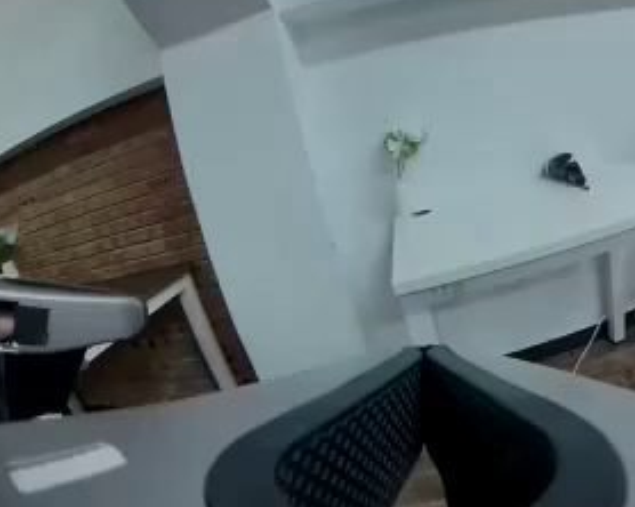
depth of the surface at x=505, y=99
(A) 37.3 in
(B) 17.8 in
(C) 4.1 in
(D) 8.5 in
(A) 37.3 in
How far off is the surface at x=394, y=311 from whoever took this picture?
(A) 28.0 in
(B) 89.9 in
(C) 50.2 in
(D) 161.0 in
(C) 50.2 in
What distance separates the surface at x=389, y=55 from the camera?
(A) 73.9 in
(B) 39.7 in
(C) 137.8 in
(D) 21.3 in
(B) 39.7 in
